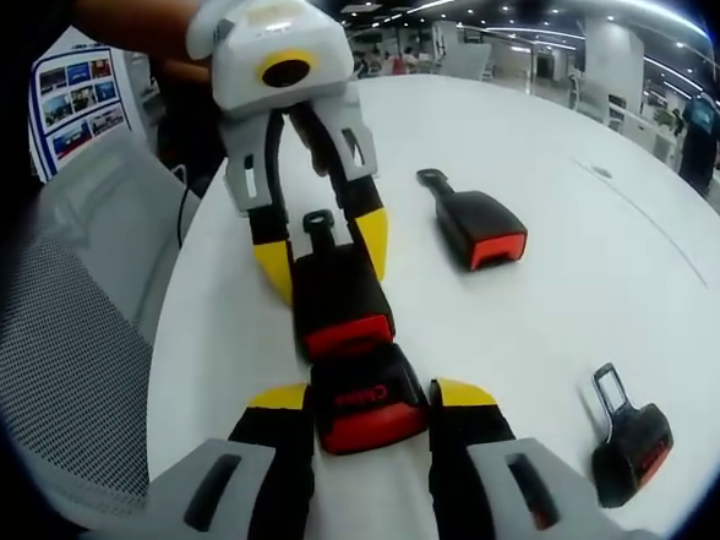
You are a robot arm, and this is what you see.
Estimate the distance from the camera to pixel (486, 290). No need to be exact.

163 millimeters

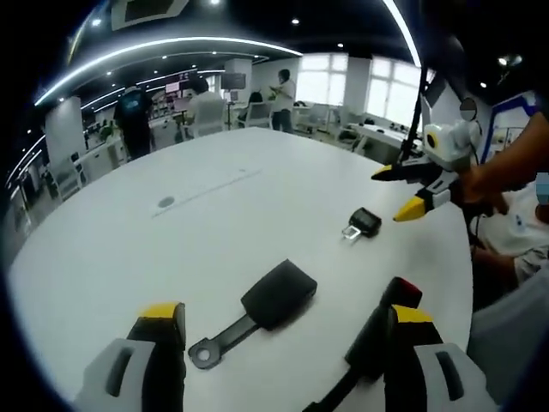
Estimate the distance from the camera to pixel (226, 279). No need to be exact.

214 millimeters

